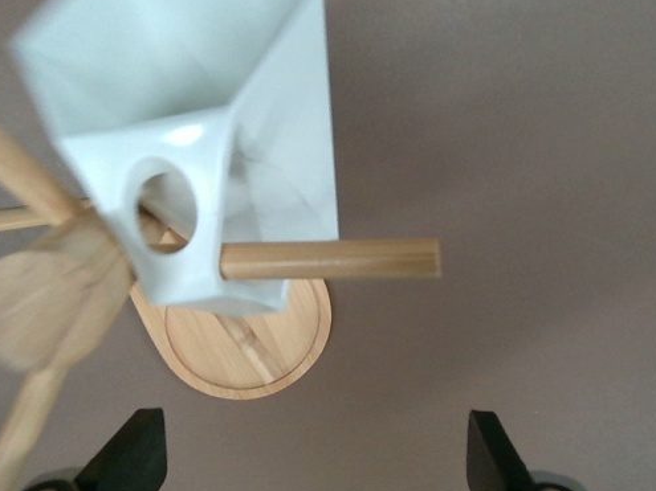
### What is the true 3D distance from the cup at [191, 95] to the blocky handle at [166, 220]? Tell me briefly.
52 millimetres

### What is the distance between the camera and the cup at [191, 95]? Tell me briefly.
Around 169 millimetres.

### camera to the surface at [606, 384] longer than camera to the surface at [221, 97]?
yes

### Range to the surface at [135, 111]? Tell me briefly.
Maybe 157 millimetres.

